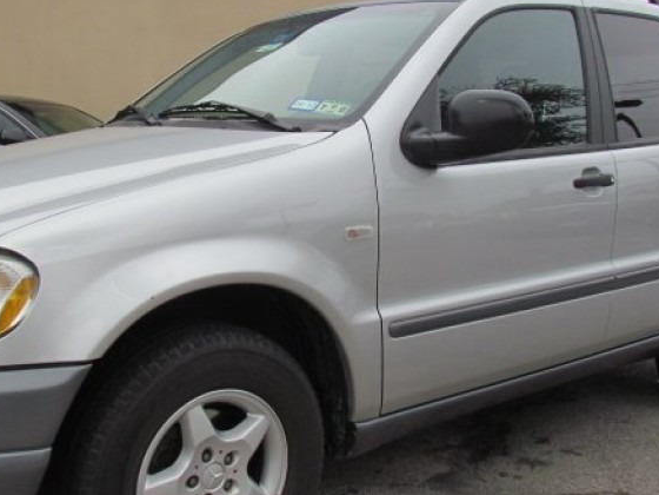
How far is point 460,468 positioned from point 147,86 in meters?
9.41

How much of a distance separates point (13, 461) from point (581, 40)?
8.97 ft

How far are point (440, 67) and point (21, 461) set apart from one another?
1.82 metres

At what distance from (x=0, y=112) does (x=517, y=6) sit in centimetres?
618

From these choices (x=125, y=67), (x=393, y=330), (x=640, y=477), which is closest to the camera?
(x=393, y=330)

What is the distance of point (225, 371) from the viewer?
7.65 feet

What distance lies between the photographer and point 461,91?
3.07 metres

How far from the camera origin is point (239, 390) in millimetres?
2391

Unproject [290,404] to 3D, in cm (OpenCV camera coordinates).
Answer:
(-11, 45, 251)

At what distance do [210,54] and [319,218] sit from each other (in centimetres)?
164

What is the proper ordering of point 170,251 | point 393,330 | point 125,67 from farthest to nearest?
point 125,67 > point 393,330 > point 170,251

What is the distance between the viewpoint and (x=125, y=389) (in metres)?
2.17

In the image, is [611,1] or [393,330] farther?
[611,1]

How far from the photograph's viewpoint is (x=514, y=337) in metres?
3.15

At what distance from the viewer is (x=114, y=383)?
2.19m

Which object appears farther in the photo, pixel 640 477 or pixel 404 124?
pixel 640 477

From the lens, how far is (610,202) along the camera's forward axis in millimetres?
3495

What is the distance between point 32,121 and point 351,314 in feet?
21.1

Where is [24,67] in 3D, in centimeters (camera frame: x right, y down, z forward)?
(-432, -254, 1233)

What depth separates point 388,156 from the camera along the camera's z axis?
2.75 m

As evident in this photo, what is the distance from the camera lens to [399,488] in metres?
3.33

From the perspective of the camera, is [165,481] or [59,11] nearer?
[165,481]

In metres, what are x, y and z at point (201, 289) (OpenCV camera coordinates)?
(-0.34, 0.11, 2.31)
